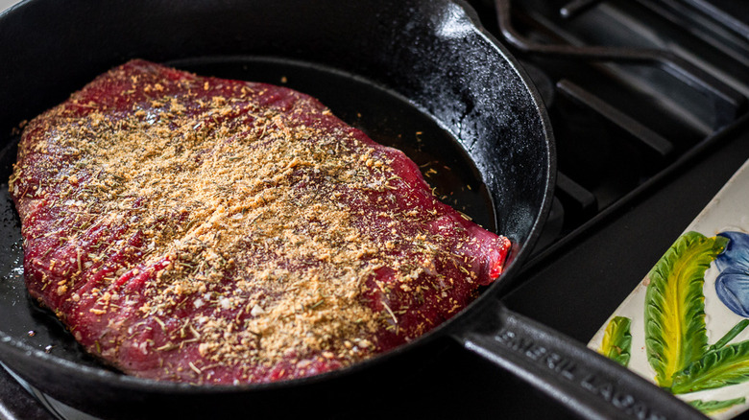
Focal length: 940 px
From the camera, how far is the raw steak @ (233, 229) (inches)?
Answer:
18in
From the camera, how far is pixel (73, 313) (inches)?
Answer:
17in
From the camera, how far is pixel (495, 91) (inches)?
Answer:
21in
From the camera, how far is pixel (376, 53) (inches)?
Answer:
23in
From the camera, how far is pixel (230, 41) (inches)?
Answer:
23in
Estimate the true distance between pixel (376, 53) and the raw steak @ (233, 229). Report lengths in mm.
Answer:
176mm
